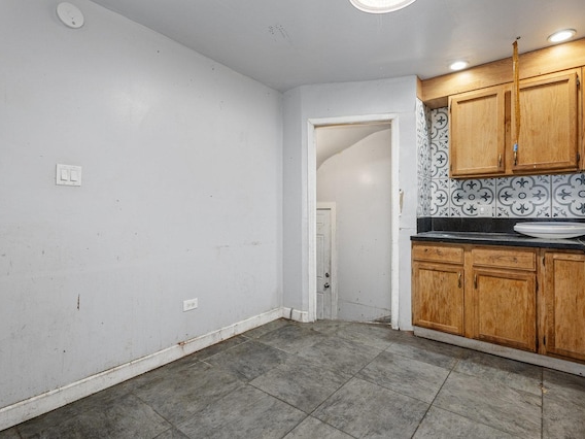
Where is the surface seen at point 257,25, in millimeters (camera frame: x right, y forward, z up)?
(-231, 2154, 1318)

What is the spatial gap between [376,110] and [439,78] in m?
0.63

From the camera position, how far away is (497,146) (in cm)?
255

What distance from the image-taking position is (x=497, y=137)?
2557mm

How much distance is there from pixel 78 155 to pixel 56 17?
766 millimetres

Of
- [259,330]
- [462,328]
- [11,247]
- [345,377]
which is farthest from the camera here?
[259,330]

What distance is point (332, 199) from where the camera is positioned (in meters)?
4.64

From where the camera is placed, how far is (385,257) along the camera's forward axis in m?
4.10

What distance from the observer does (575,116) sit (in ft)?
7.34

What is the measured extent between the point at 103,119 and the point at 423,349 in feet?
9.18

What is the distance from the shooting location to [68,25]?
6.07 feet

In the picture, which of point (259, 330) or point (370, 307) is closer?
point (259, 330)

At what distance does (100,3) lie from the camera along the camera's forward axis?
77.6 inches

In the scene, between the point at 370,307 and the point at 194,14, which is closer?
the point at 194,14

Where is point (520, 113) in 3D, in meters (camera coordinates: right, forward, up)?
(1.81, 2.44, 0.84)

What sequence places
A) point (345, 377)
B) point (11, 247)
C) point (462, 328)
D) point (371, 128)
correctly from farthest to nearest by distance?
point (371, 128)
point (462, 328)
point (345, 377)
point (11, 247)

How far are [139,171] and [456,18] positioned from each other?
7.63 ft

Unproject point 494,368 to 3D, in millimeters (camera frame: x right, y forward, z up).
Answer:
(1401, 2135, -1029)

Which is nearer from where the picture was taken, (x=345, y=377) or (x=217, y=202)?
(x=345, y=377)

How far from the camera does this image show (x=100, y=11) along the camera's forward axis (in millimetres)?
1994

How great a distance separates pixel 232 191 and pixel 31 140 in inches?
54.9

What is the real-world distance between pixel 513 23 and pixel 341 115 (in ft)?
4.71

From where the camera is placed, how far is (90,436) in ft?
5.15
